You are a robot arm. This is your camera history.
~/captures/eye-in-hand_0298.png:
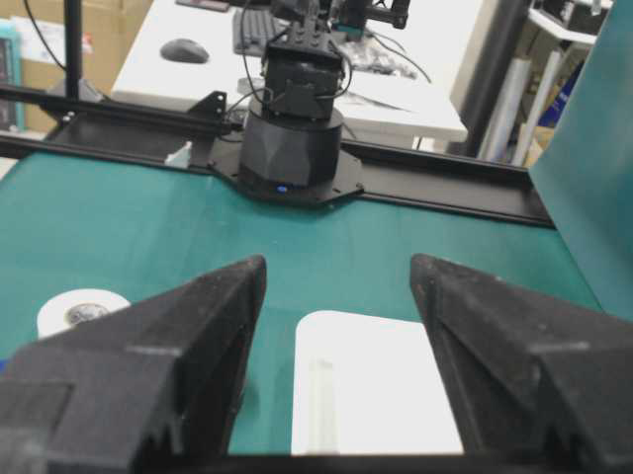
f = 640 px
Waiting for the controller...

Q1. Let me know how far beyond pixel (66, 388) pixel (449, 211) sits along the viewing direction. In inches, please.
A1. 31.3 inches

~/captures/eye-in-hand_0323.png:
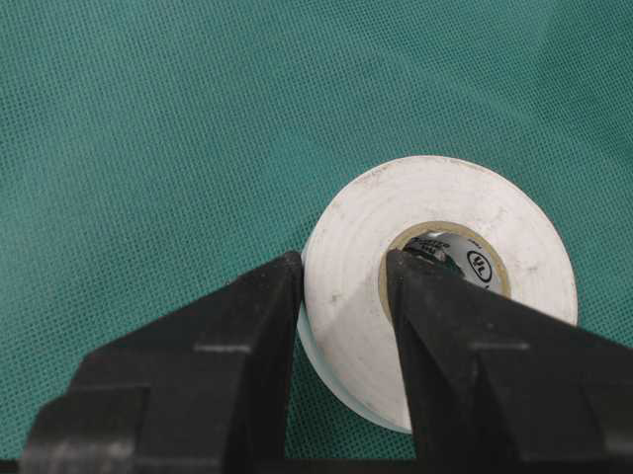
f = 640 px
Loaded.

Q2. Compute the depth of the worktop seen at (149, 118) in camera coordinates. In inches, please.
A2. 7.3 inches

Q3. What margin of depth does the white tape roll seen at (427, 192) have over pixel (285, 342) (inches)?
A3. 1.9 inches

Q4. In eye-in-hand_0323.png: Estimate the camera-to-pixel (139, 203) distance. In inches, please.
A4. 7.0 inches

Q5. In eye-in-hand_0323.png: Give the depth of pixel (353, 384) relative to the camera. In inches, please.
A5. 6.1 inches

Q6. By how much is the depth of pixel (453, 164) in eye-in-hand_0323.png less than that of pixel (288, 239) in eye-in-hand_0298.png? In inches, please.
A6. 22.3 inches

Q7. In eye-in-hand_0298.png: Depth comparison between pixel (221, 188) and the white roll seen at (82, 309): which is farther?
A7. pixel (221, 188)

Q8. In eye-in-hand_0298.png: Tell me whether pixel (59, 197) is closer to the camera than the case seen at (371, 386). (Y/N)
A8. N

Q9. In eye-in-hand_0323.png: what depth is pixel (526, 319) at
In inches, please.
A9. 3.9 inches

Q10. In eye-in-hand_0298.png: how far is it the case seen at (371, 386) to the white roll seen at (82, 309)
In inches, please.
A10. 10.0 inches

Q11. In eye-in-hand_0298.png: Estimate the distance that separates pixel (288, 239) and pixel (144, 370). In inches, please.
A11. 25.9 inches

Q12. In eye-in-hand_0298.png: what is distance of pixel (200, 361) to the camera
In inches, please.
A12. 3.9 inches

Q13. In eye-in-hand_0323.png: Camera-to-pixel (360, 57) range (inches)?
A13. 7.9 inches

